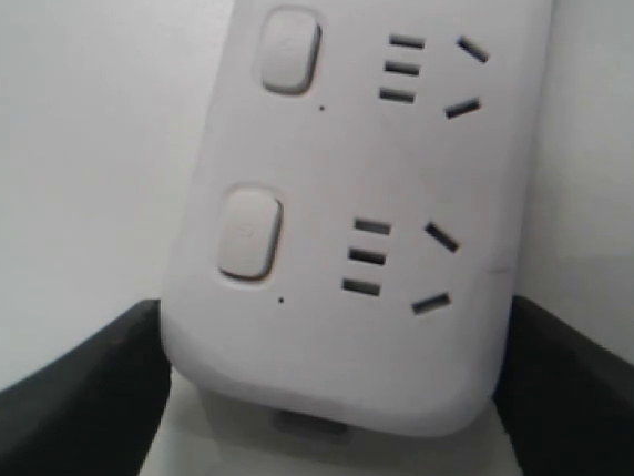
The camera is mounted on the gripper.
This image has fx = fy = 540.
Nearer to camera: the spot at 82,46, or the spot at 415,91?

The spot at 415,91.

For this image, is the spot at 83,387 less than 200 millimeters away from the camera?

Yes.

Between the spot at 6,119 and the spot at 440,285, which is at greater depth?

The spot at 6,119.

Please tell me the depth of the spot at 619,293 as seen from the camera. A rough figure will do.

141 millimeters.

How much distance lies between the spot at 415,91 and the spot at 83,387, point to point? A rough figure will do.

81 millimeters.

distance from camera to the spot at 146,200? A rough figure will do.

153 millimeters.

How far apart are the spot at 146,200 and the spot at 619,293 in real space, point to point? A rough figure will do.

128 millimeters.

